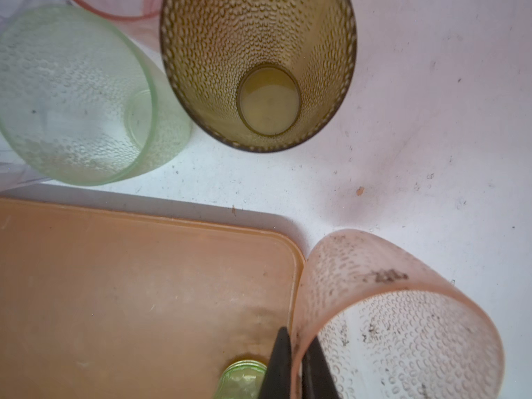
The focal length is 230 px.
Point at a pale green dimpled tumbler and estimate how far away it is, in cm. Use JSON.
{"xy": [89, 114], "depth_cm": 15.5}
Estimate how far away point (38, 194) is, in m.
0.186
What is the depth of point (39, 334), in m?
0.204
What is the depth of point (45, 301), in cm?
20.0
